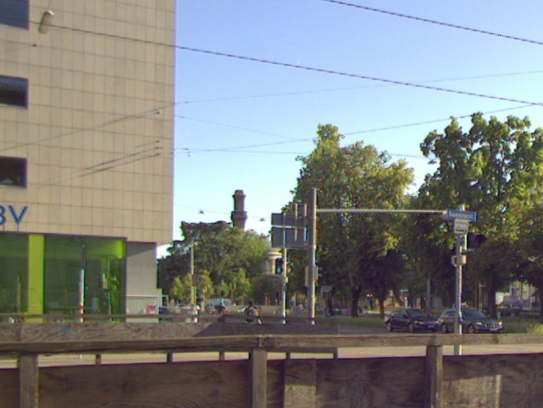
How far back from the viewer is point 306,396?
5.96 m

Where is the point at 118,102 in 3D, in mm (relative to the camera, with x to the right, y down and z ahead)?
(-6686, -4319, 40621)

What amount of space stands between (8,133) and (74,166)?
289 centimetres

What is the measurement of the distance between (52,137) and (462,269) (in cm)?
3984

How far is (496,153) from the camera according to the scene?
216ft

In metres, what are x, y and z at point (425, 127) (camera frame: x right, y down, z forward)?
(12.54, -5.97, 67.43)

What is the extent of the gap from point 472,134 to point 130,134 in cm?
3512

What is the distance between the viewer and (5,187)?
38.7m

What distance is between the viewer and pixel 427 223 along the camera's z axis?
6965cm

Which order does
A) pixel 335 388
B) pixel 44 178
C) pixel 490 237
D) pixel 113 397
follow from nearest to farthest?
1. pixel 113 397
2. pixel 335 388
3. pixel 44 178
4. pixel 490 237

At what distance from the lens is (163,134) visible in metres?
41.2

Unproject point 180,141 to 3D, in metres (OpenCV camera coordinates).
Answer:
(-3.86, -2.61, 39.41)

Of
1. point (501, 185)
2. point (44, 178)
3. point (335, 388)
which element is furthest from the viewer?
point (501, 185)

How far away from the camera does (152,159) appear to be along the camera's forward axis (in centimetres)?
4090

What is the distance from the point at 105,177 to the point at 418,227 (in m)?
35.1

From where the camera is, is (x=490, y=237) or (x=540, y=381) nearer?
(x=540, y=381)

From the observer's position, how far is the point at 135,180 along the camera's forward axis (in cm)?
4050

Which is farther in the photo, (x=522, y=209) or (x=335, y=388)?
(x=522, y=209)

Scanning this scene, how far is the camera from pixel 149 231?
40507mm

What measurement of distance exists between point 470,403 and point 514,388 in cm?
45

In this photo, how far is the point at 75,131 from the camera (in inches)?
1571

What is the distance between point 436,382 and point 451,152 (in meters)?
61.9

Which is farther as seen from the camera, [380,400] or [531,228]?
[531,228]
